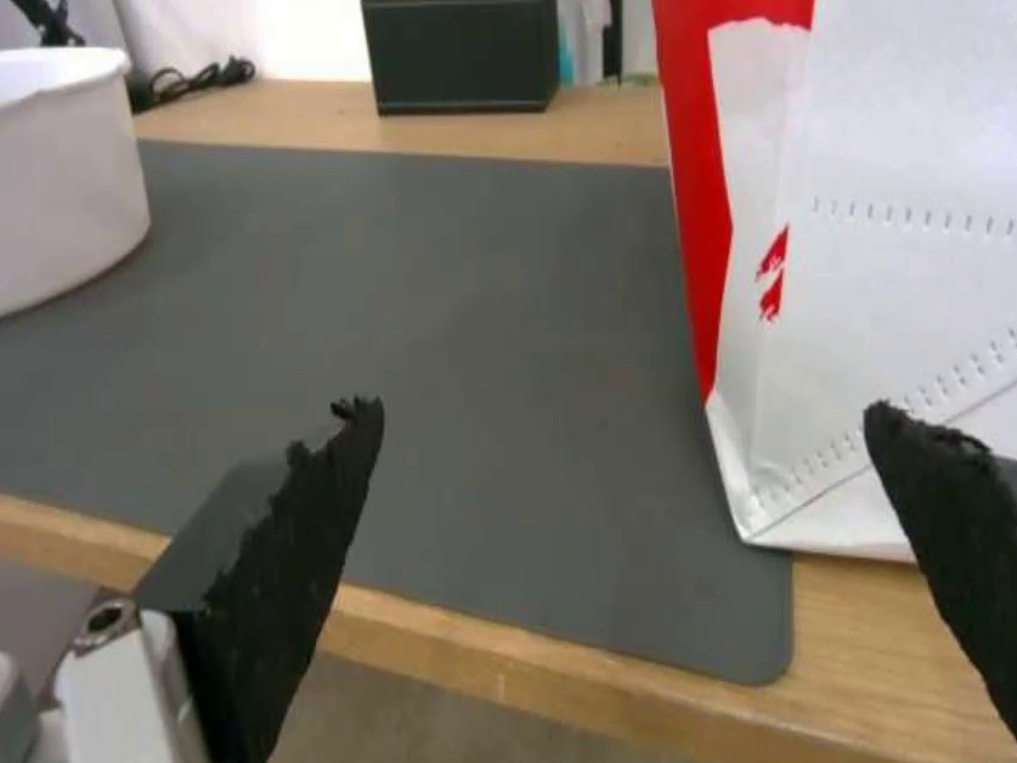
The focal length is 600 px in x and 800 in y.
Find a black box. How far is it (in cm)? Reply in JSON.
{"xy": [455, 46], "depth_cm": 65.9}
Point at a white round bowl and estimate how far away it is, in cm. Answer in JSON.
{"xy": [69, 184], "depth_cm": 37.4}
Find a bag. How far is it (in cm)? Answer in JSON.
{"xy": [916, 168], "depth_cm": 16.3}
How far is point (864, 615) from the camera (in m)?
0.21
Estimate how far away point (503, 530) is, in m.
0.24
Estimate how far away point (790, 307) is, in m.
0.19
